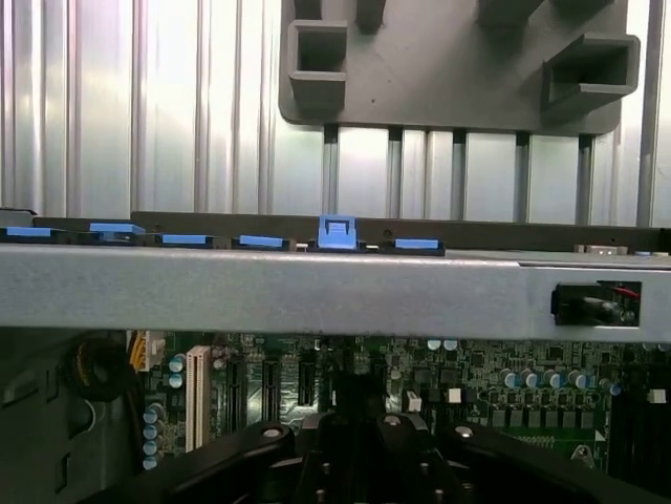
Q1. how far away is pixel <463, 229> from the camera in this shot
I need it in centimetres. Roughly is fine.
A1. Around 24cm.

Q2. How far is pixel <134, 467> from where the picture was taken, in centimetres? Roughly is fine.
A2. Roughly 23cm.

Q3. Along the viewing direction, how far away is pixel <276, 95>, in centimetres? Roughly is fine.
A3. Pixel <276, 95> sits about 25cm away.

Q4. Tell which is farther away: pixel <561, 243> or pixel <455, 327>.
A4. Farther: pixel <561, 243>

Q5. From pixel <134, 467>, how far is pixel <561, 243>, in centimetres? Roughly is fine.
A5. Estimated: 28cm.

